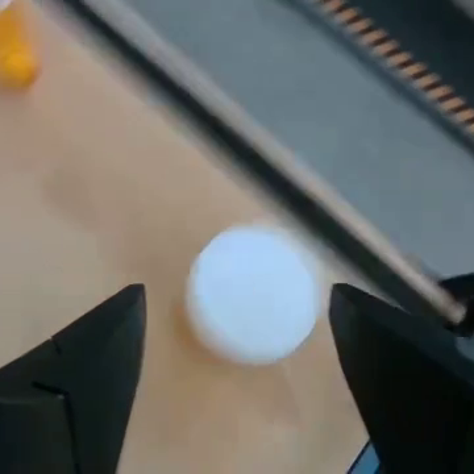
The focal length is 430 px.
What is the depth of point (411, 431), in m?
0.075
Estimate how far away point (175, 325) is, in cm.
20.0
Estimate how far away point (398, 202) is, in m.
1.363
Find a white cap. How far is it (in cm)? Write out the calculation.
Pixel: (253, 285)
Endpoints: (254, 227), (254, 364)
Size in the image = 364 - 227 = 137 px
Real size ≈ 4.5 cm
Depth = focal length × real size / size in the image = 430 × 4.5 / 137 = 14.1 cm
